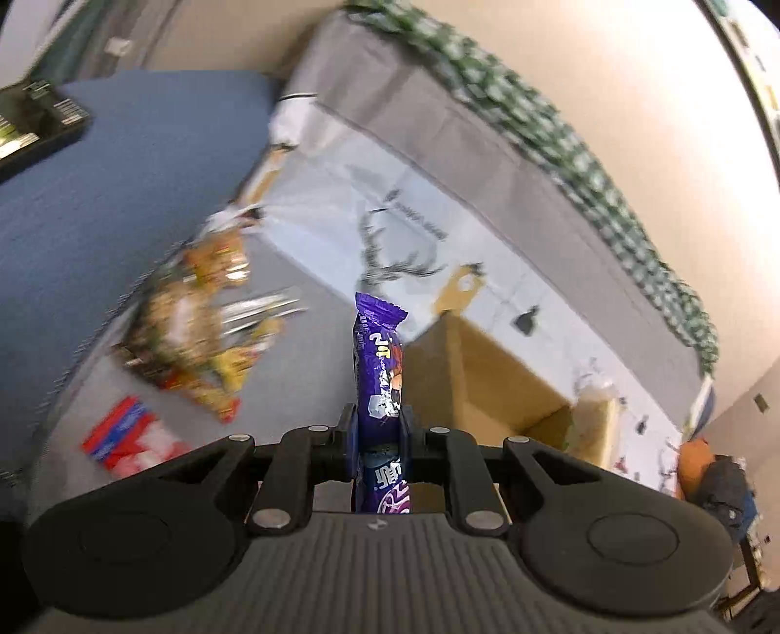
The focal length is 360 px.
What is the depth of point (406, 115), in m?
0.56
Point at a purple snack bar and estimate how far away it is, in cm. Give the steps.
Pixel: (378, 346)
Endpoints: (355, 372), (401, 375)
Size in pixels = √((401 - 355)² + (375 - 372)²) = 46 px
Actual size ≈ 2.0 cm
Depth = focal length × actual size / size in pixels = 360 × 2.0 / 46 = 15.7 cm
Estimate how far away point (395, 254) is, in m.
0.65
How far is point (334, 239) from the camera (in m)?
0.61
